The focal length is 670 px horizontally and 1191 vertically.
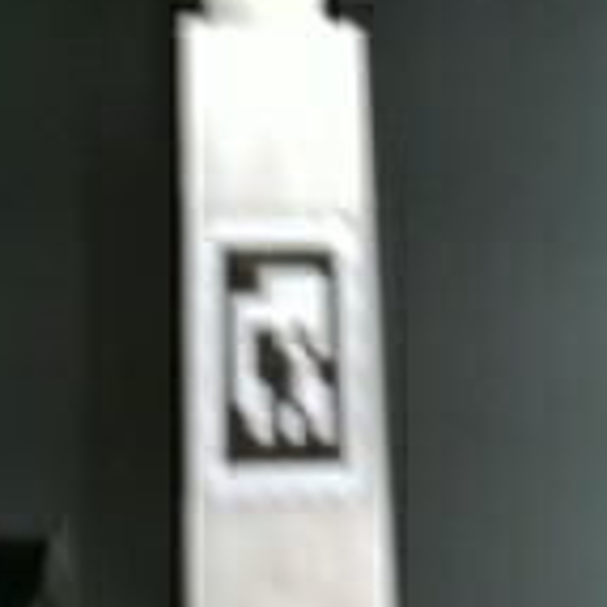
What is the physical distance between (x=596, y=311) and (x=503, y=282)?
2.1cm

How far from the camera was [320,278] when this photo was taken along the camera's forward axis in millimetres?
111

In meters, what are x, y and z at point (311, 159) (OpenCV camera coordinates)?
(0.001, -0.014, 0.114)

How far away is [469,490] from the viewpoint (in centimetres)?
14.0

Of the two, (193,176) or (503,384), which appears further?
(503,384)

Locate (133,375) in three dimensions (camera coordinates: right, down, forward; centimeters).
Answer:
(-3.4, 0.8, 13.7)

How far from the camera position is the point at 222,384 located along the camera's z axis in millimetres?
108

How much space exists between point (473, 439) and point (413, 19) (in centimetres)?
5.5

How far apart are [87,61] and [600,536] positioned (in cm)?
12.3

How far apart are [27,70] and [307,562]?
0.288 feet

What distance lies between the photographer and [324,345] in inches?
4.33

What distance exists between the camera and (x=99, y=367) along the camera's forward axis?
0.137m

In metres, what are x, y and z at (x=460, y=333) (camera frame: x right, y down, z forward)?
(0.034, 0.004, 0.144)

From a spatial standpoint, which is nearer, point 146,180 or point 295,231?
point 295,231

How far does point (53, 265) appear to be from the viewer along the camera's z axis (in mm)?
139

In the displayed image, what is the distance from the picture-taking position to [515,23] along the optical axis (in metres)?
0.155

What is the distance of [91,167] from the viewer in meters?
0.142

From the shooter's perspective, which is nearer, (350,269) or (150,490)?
(350,269)

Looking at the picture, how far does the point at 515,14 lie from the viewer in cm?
15.6
